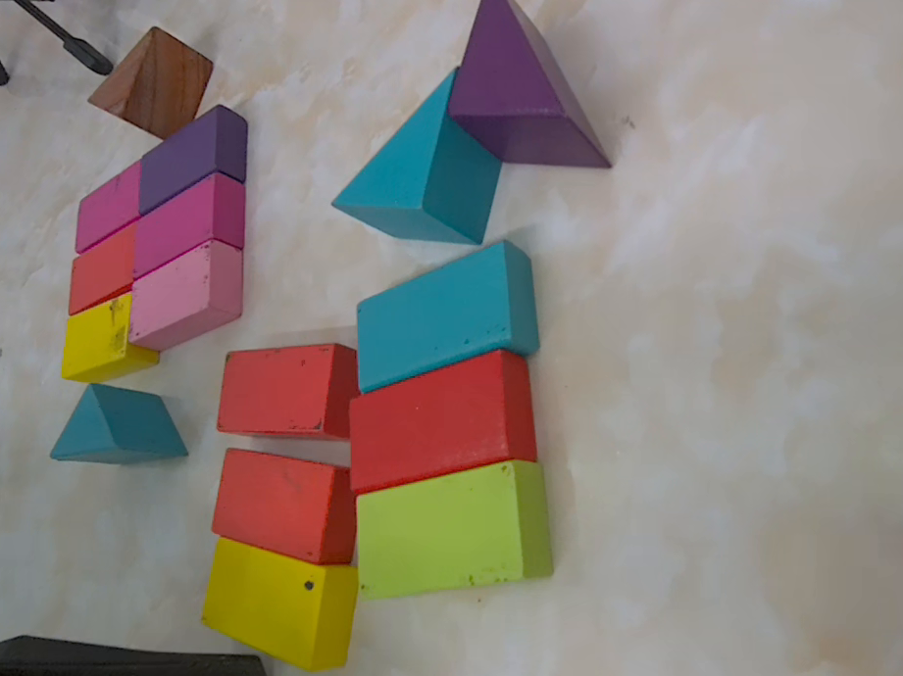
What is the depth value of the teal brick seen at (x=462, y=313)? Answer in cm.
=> 19.6
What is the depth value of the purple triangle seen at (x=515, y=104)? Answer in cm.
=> 17.9
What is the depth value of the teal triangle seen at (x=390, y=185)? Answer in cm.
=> 19.8
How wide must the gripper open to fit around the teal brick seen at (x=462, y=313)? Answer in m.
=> 0.029
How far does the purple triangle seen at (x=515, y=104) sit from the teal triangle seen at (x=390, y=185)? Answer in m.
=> 0.045
